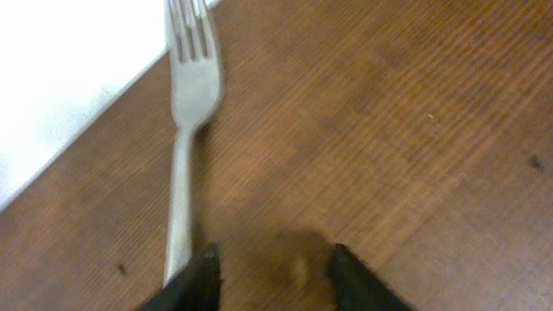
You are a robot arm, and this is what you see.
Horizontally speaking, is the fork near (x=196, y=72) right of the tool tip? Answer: No
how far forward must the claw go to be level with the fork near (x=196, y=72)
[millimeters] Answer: 72
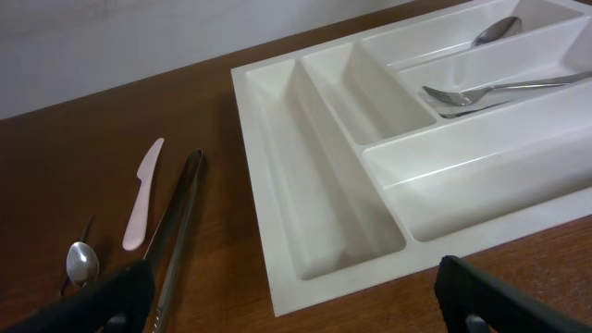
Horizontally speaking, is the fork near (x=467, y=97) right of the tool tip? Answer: Yes
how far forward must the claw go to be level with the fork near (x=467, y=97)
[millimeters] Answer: 277
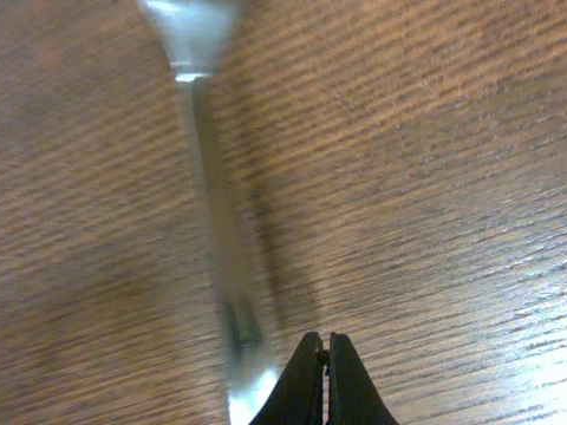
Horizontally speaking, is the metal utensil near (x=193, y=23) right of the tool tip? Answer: No
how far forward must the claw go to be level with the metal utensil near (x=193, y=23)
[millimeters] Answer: 33
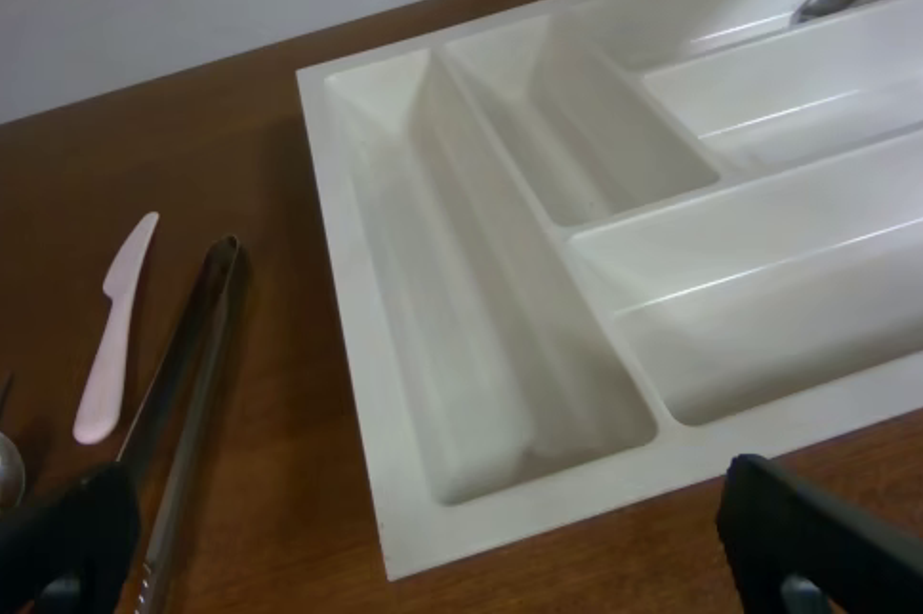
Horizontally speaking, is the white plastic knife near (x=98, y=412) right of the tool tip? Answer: No
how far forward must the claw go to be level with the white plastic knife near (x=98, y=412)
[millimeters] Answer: 162
